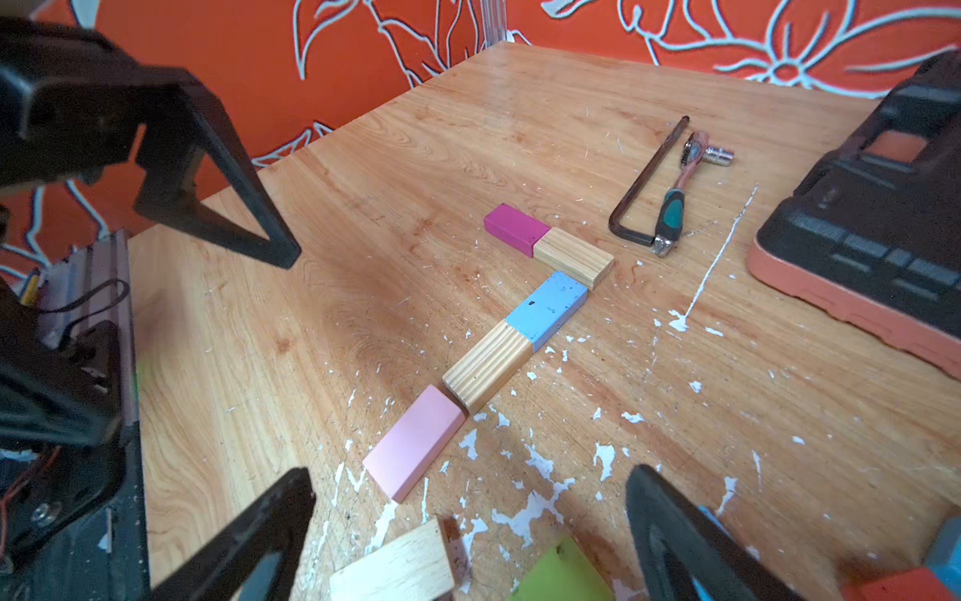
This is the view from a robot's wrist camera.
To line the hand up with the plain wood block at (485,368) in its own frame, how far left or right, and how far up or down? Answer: right 0.8 centimetres and down 5.5 centimetres
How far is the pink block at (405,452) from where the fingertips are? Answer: 12.1 centimetres
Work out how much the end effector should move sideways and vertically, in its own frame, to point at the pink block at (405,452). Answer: left 4.0 centimetres and down 8.2 centimetres
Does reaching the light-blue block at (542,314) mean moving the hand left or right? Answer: right
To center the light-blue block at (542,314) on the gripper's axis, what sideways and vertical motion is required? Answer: right 5.0 centimetres and down 3.4 centimetres
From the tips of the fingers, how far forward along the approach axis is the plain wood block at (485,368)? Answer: 11.9 centimetres
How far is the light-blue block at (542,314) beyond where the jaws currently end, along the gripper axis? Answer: 15.1 centimetres
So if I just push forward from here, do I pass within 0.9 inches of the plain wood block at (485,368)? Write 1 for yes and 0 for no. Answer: 0
